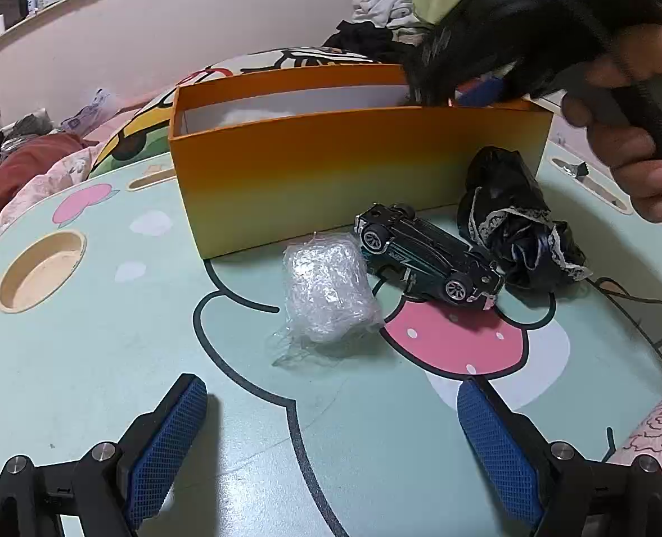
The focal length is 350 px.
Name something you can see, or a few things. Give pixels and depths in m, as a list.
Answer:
- desk (107,359): 0.124 m

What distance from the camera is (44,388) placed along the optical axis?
108mm

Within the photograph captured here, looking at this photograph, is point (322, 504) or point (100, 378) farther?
point (100, 378)

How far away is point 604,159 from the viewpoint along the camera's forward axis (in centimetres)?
11.3

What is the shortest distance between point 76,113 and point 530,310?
1.548 m

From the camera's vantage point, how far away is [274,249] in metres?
0.175

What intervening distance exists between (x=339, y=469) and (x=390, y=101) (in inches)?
10.68

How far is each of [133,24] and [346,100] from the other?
1.268 metres

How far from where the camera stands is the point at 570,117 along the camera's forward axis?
0.391ft

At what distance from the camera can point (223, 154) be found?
0.133 meters

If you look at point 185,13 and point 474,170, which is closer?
point 474,170

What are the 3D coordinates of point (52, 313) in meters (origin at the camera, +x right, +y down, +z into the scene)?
(-0.150, 0.022, 0.140)

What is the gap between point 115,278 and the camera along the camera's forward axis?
0.160 meters

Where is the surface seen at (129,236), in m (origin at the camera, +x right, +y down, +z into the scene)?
(-0.125, -0.021, 0.188)

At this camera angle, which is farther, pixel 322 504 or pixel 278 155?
pixel 278 155

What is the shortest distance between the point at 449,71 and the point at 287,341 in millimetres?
135

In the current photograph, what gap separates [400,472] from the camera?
0.312 feet

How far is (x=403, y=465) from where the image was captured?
3.81 inches
